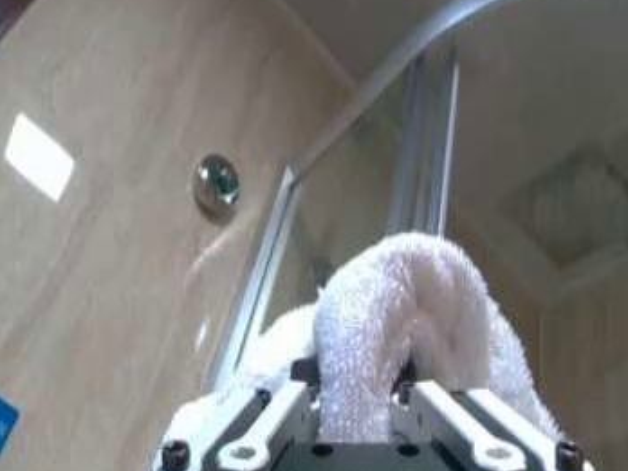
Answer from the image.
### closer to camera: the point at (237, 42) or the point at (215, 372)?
the point at (215, 372)

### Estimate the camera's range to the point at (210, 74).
120.1cm

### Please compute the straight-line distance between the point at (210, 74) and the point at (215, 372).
47.6cm

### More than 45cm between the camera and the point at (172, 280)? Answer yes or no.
yes

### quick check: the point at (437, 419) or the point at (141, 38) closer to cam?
the point at (437, 419)

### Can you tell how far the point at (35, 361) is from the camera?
82.9cm

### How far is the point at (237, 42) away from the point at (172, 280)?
47.3cm

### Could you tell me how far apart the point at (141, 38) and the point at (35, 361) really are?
51.2cm

